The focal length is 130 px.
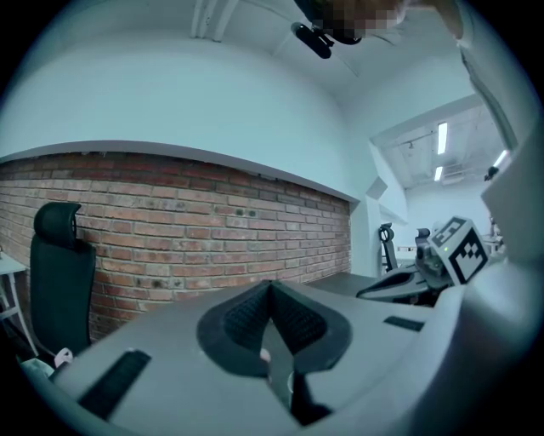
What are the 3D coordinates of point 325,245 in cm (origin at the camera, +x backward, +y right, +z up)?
(-94.6, 42.0, -22.0)

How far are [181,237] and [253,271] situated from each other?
391 millimetres

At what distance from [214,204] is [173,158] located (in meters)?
0.313

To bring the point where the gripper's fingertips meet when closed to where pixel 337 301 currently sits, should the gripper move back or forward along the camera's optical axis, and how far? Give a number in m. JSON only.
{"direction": "back", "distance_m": 0.051}

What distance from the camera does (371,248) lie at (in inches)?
40.29

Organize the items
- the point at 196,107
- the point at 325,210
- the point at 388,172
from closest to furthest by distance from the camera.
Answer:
the point at 196,107, the point at 325,210, the point at 388,172

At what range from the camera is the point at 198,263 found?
1.701ft

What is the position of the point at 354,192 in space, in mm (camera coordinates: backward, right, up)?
(-1055, 764, 228)

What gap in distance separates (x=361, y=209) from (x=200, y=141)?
1.364 m

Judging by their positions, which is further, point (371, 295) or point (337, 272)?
point (337, 272)

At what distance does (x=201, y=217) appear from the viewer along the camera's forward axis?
552 millimetres

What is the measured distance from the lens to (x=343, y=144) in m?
1.113

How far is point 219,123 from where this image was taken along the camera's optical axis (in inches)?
20.05

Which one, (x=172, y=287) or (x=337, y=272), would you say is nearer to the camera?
(x=172, y=287)

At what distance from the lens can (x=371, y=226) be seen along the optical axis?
1.061 m

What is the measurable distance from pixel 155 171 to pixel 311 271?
1087 mm

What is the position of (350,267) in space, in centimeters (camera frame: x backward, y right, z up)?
(-111.9, 79.5, -50.5)

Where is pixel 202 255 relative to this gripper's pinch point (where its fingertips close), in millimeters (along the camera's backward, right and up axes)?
(-423, -321, -122)

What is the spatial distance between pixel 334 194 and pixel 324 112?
0.883 meters

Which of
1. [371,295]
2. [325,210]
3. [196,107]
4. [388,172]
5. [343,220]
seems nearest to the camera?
[371,295]

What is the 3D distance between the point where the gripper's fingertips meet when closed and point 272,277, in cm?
64.9

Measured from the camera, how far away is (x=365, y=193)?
1065 mm

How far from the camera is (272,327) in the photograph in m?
0.364

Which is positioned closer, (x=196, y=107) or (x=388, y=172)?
(x=196, y=107)

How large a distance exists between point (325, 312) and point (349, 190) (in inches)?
47.36

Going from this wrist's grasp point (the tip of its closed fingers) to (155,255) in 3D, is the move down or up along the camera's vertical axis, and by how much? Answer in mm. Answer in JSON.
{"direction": "down", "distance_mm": 108}

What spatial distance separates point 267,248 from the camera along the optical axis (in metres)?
0.700
